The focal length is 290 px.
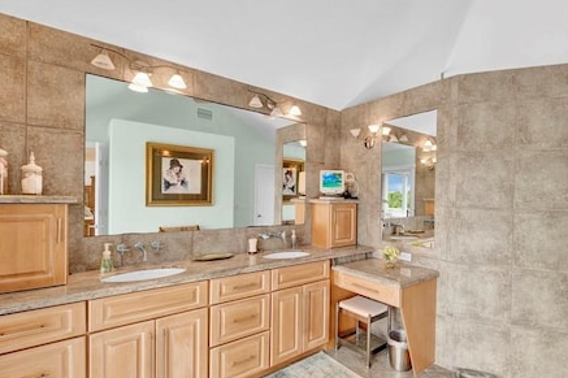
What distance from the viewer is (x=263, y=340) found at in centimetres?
232

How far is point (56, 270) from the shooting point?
1.93 m

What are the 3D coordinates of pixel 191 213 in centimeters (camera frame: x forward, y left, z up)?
(271, 74, -22)

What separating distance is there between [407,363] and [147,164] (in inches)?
105

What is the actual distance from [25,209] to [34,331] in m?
0.64

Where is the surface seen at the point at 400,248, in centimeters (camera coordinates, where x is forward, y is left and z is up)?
(273, -119, -60)

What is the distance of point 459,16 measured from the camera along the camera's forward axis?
7.66 ft

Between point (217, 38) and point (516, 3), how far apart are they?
2.36m

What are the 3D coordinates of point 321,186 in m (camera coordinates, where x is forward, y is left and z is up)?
(3.25, -0.47, 0.02)

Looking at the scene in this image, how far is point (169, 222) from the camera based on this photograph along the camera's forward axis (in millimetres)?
2609

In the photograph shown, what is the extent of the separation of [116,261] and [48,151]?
2.76 ft

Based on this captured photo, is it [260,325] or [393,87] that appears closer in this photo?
[260,325]

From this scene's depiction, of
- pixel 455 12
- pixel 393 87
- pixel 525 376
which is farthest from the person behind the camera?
pixel 393 87

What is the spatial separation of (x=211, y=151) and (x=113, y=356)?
1.63 metres

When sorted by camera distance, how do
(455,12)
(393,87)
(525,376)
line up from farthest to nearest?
1. (393,87)
2. (455,12)
3. (525,376)

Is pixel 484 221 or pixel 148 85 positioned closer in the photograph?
pixel 484 221

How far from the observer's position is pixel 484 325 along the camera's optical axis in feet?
6.91

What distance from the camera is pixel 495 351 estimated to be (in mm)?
2055

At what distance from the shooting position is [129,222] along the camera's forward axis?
245 centimetres

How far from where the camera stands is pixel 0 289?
1.81 meters

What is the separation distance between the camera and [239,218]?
2904 millimetres

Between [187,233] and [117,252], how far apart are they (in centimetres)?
49

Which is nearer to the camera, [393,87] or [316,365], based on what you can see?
[316,365]
